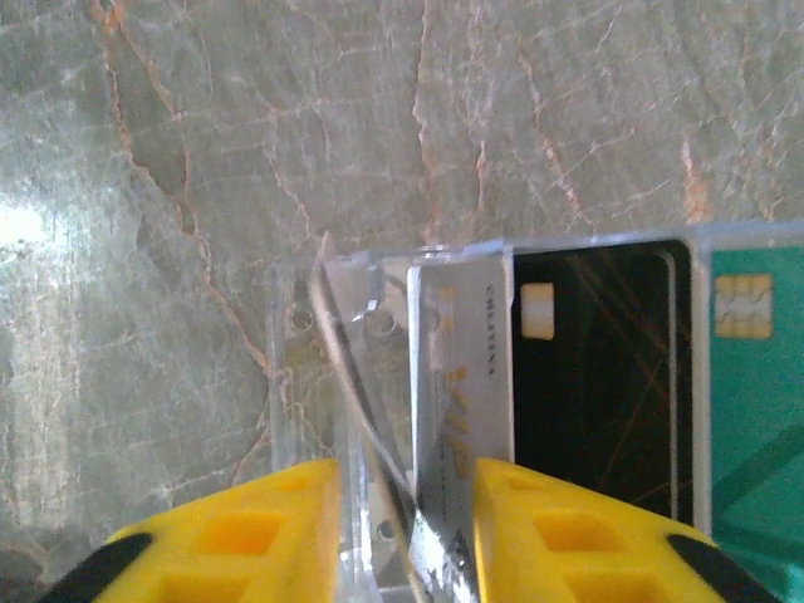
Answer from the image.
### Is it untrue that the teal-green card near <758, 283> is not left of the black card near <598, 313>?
No

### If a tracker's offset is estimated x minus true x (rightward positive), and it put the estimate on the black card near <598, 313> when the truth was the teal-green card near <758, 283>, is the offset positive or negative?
Negative

